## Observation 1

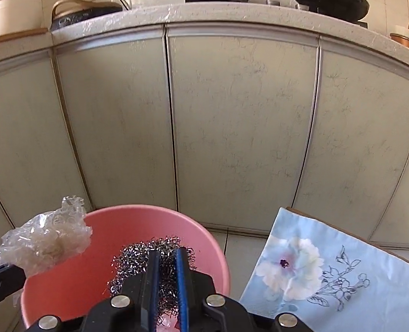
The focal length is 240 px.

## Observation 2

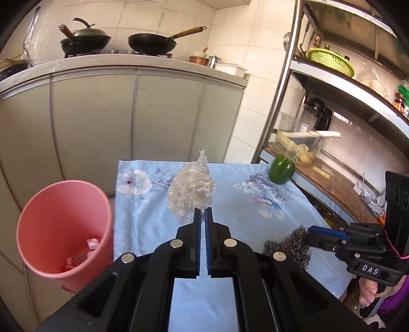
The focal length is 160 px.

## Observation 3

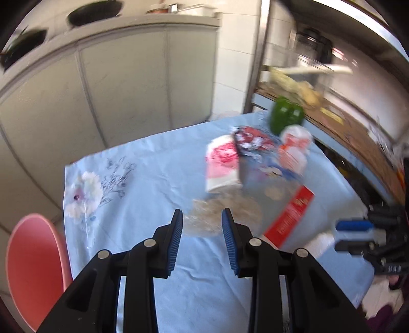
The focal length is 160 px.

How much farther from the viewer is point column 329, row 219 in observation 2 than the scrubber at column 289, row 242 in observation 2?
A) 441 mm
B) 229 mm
A
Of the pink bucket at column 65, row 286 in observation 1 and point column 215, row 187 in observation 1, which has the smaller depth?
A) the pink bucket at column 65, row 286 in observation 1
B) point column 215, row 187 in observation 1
A
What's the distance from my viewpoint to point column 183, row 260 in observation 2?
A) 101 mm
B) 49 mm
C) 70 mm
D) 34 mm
C
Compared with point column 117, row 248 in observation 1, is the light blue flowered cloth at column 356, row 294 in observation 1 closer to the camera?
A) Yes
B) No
A
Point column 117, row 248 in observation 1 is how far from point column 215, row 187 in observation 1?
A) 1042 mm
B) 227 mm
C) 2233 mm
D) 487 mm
D
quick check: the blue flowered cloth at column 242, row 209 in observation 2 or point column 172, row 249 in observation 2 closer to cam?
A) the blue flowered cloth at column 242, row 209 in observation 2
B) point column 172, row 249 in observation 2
B
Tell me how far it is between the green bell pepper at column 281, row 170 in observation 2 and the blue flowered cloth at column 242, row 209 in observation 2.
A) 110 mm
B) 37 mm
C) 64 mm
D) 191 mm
D
